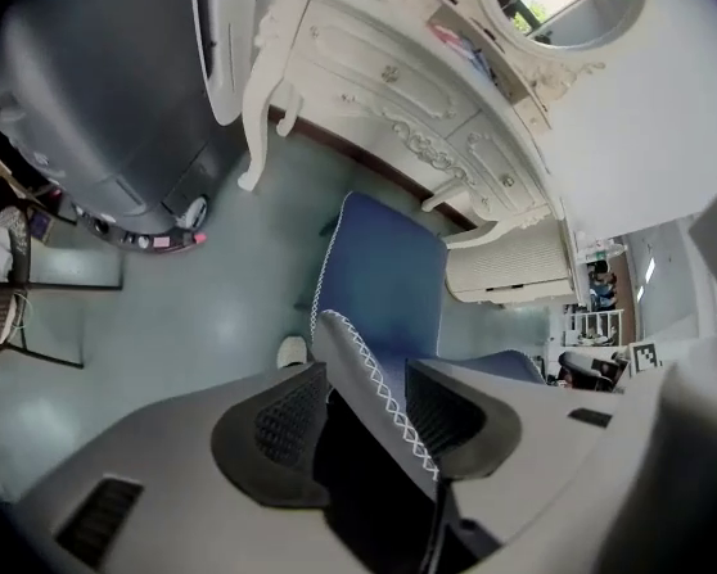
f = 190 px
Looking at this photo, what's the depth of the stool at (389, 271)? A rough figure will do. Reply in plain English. It's about 49cm away.
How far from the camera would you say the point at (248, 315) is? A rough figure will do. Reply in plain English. Somewhere near 72cm.
